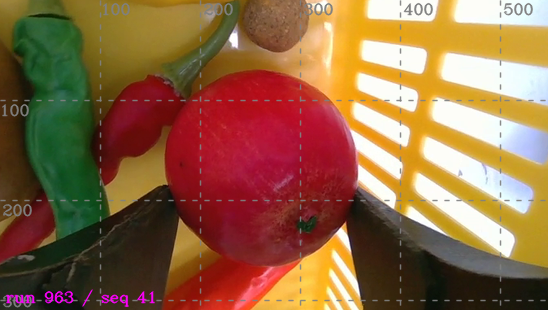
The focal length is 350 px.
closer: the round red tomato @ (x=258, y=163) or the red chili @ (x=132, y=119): round red tomato
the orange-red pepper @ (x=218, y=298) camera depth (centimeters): 19.3
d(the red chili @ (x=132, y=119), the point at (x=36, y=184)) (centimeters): 4.5
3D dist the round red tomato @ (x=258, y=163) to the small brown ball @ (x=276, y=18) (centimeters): 6.9
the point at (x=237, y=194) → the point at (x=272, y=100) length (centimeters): 3.2
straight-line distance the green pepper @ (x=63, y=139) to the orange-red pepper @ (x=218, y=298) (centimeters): 11.8
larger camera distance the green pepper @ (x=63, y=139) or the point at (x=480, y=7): green pepper @ (x=63, y=139)
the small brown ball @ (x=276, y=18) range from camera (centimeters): 14.3
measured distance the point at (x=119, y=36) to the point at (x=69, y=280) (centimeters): 10.9
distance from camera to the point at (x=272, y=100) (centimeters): 11.3
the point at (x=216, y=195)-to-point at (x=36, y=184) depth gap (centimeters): 2.5
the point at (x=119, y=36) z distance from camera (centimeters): 14.3
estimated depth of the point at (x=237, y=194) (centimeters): 10.8
